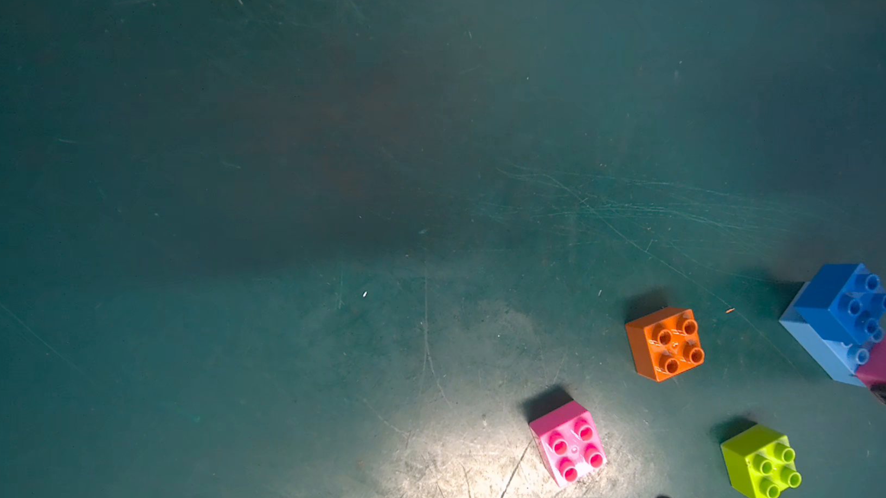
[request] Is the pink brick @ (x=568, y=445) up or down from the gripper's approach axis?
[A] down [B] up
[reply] A
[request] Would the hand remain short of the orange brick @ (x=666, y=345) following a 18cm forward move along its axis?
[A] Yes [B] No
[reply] B
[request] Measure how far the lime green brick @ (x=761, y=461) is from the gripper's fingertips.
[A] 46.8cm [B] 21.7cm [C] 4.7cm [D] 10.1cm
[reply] B
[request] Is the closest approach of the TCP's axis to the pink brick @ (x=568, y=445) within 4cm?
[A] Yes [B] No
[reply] B
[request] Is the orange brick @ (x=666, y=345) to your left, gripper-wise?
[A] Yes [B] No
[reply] B
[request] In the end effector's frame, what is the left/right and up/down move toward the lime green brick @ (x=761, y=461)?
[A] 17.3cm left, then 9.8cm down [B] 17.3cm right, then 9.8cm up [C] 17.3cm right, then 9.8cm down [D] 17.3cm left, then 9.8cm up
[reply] C
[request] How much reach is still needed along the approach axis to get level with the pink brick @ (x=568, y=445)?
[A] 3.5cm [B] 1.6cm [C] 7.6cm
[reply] C
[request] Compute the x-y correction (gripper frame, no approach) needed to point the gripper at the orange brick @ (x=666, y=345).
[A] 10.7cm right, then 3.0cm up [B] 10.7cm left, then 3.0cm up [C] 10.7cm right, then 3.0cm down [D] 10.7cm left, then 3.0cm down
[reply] C
